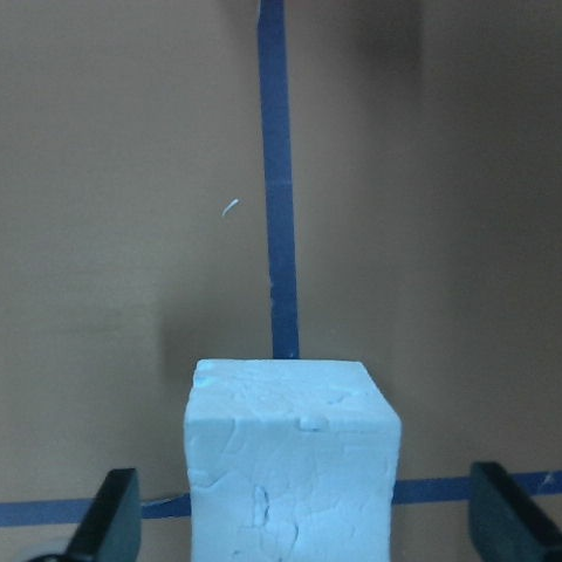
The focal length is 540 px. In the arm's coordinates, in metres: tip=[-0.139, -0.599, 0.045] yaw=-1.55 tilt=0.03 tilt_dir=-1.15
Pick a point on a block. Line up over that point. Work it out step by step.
Block: pixel (290, 463)
Going straight down, the gripper lands at: (300, 477)
Error right in the picture ~ -0.004 m
Error up in the picture ~ 0.010 m
Picture right, in the arm's axes = (cos(yaw), sin(yaw)) = (cos(-1.55), sin(-1.55)) = (0.021, -1.000)
Picture up, in the arm's axes = (-sin(yaw), cos(yaw)) = (1.000, 0.021)
Move = error right * picture right + error up * picture up = -0.004 * (0.021, -1.000) + 0.010 * (1.000, 0.021) = (0.010, 0.004) m
New position = tip + move = (-0.139, -0.599) + (0.010, 0.004) = (-0.129, -0.595) m
Distance to move = sqrt(0.010**2 + 0.004**2) = 0.011 m
Lined up before the move (within 0.02 m)? 0.011 < 0.02, so yes
